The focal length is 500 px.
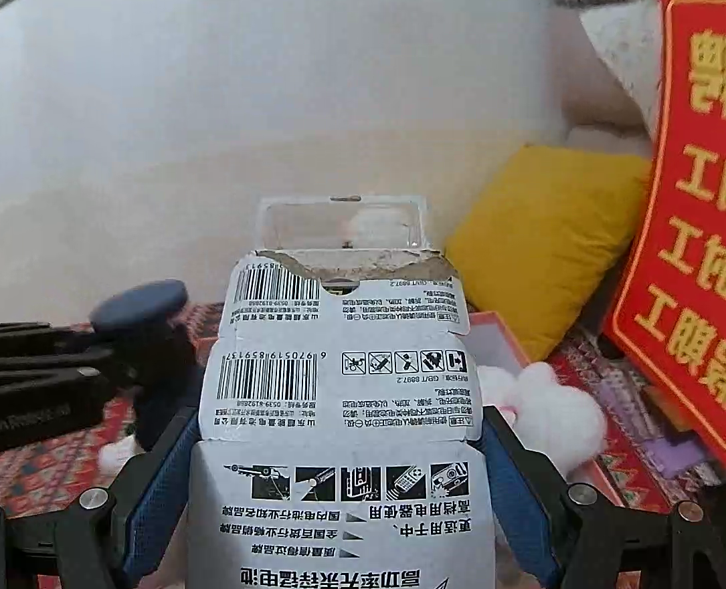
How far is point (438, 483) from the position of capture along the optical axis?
8.6 cm

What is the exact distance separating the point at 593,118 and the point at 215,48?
0.694m

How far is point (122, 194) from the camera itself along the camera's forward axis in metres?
0.813

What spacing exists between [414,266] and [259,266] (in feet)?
0.135

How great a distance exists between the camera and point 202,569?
0.247ft

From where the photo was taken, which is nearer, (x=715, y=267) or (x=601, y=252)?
(x=715, y=267)

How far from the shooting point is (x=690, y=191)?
446 mm

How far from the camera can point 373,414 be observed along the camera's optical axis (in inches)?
3.72

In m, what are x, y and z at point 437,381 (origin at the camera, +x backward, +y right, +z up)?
(-0.100, 0.016, -0.019)

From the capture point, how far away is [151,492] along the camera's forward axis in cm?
6.9

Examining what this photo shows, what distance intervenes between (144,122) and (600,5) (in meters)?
0.842

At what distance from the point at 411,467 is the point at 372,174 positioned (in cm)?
81.3

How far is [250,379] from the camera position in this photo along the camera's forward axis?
0.099 metres

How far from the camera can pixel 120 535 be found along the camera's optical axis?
0.057 meters

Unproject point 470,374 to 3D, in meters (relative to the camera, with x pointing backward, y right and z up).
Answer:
(-0.101, 0.024, -0.018)

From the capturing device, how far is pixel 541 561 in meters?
0.061

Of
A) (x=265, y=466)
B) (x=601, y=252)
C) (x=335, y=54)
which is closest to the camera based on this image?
(x=265, y=466)

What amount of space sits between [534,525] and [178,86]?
0.894 m

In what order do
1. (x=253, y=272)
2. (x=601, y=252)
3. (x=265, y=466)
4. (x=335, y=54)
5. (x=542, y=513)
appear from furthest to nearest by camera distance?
1. (x=335, y=54)
2. (x=601, y=252)
3. (x=253, y=272)
4. (x=265, y=466)
5. (x=542, y=513)

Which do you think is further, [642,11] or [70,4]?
[70,4]

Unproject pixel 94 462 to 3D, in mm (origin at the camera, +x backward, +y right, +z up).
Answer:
(-492, -346, -214)

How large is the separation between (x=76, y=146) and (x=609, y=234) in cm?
97.0

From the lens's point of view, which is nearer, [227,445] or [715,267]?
[227,445]
